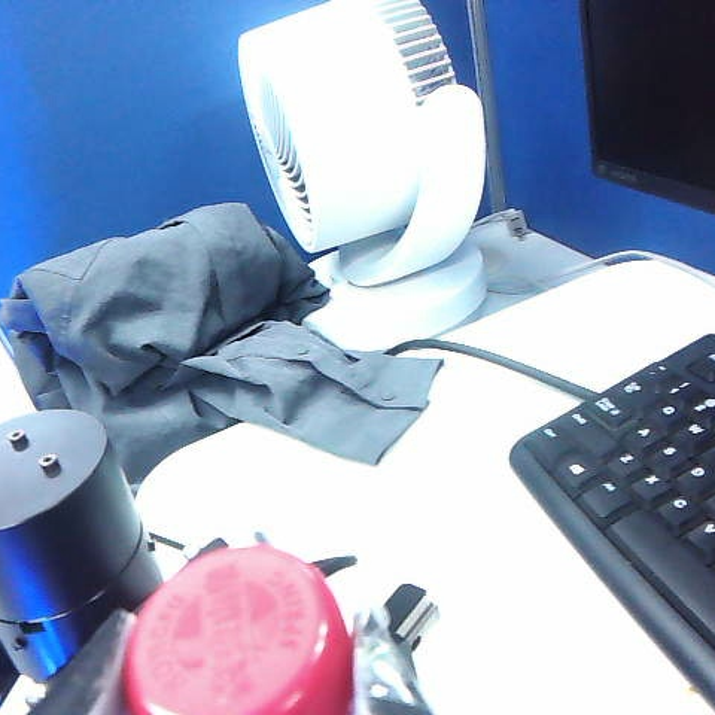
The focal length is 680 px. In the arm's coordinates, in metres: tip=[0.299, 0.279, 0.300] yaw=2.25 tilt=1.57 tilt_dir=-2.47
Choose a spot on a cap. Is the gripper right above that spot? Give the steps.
Cap: pixel (240, 633)
Where the gripper would land: (243, 618)
Offset right in the image ~ 0.001 m
Offset up in the image ~ -0.006 m
Image right, in the arm's axes = (cos(yaw), sin(yaw)) = (cos(2.25), sin(2.25)) = (-0.628, 0.778)
Image up, in the arm's axes = (-sin(yaw), cos(yaw)) = (-0.778, -0.628)
Move = offset right * image right + offset up * image up = 0.001 * (-0.628, 0.778) + (-0.006) * (-0.778, -0.628) = (0.004, 0.005) m
Target = tip + move = (0.299, 0.279) + (0.004, 0.005) = (0.303, 0.284) m
Length of the move = sqrt(0.004**2 + 0.005**2) = 0.006 m
Lined up (within 0.02 m)? 0.006 < 0.02, so yes
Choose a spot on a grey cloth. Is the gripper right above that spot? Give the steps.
Grey cloth: pixel (195, 329)
Where the gripper would land: (243, 618)
Offset right in the image ~ -0.123 m
Offset up in the image ~ 0.395 m
Image right, in the arm's axes = (cos(yaw), sin(yaw)) = (cos(2.25), sin(2.25)) = (-0.628, 0.778)
Image up, in the arm's axes = (-sin(yaw), cos(yaw)) = (-0.778, -0.628)
Move = offset right * image right + offset up * image up = -0.123 * (-0.628, 0.778) + 0.395 * (-0.778, -0.628) = (-0.230, -0.344) m
Target = tip + move = (0.299, 0.279) + (-0.230, -0.344) = (0.069, -0.065) m
Length of the move = sqrt((-0.230)**2 + (-0.344)**2) = 0.414 m
Lined up (within 0.02 m)? 0.414 >= 0.02, so no
